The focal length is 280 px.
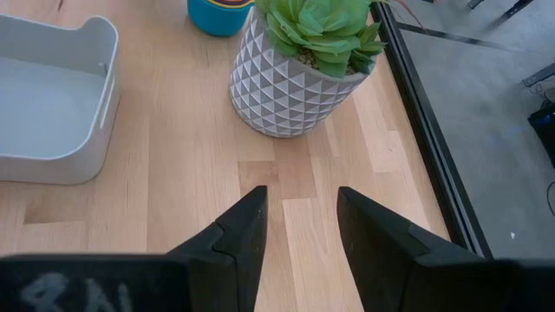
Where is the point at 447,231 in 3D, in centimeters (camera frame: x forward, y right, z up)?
(38.6, 23.5, -10.7)

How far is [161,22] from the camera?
14.25 inches

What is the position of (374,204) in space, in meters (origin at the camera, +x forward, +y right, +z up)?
(0.088, 0.030, -0.016)

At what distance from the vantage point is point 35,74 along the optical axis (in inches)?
10.92

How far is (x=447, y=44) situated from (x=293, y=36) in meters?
2.715

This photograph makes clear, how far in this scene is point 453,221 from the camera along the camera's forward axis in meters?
0.384

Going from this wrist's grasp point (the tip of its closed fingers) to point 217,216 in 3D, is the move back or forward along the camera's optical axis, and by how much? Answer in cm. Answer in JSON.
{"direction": "forward", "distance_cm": 17.9}

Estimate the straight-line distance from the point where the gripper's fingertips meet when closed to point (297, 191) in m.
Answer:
0.224

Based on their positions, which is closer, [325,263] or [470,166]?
[325,263]

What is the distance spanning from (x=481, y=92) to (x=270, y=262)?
2626 mm

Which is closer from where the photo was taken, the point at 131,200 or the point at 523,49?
the point at 131,200

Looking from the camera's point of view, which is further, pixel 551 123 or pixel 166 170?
pixel 551 123

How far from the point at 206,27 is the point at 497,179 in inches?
84.87

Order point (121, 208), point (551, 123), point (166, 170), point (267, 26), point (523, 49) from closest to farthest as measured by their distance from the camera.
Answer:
1. point (267, 26)
2. point (121, 208)
3. point (166, 170)
4. point (551, 123)
5. point (523, 49)

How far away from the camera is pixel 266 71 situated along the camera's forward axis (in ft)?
0.857

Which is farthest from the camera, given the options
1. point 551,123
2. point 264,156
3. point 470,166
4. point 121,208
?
point 551,123

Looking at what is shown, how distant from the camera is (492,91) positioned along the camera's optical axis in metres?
2.299

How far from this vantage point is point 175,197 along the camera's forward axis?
0.281m

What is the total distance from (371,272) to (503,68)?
10.739 ft

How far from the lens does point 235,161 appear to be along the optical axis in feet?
1.050

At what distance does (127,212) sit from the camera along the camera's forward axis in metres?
0.260

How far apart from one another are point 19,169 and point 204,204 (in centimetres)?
14.8

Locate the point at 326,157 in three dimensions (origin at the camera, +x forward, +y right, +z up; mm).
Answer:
(367, 63, -3)

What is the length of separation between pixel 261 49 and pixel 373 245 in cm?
21.8

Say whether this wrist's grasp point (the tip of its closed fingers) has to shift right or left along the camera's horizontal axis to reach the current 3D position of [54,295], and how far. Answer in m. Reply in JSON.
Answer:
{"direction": "left", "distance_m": 0.038}

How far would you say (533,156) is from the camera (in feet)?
6.825

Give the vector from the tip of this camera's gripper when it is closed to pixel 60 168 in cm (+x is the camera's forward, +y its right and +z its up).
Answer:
(9.6, -17.2, 0.8)
